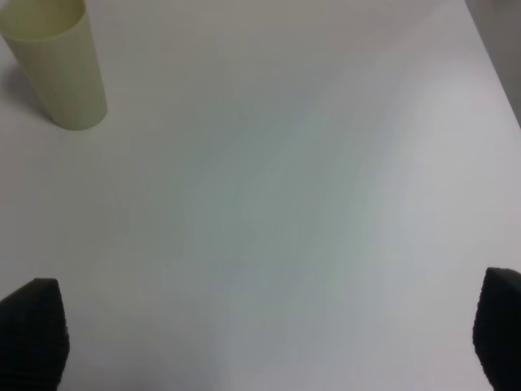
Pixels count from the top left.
1. Is the tall pale yellow-green cup left or right of the gripper, and by how much? Roughly is fine.
7 inches to the left, more or less.
2. How far should I advance the hand so its fingertips are level with the tall pale yellow-green cup? Roughly is fine.
The tall pale yellow-green cup is 14 inches ahead.
